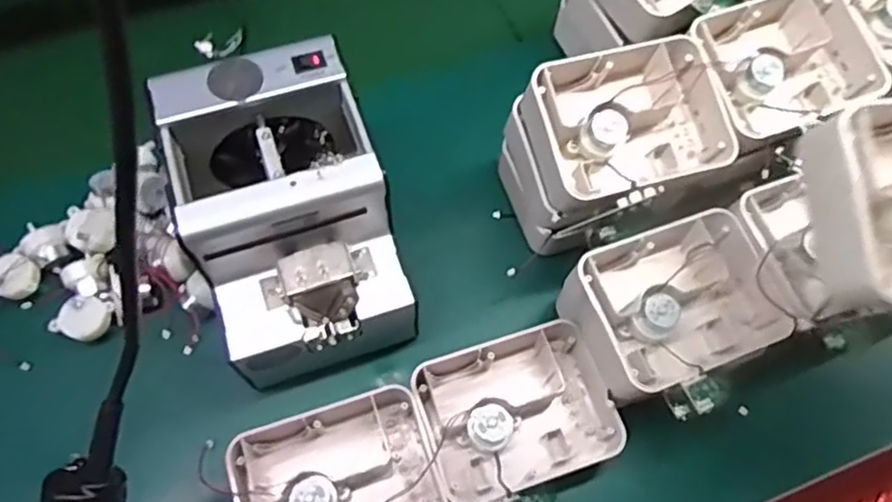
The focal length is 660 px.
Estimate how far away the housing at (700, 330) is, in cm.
46.0
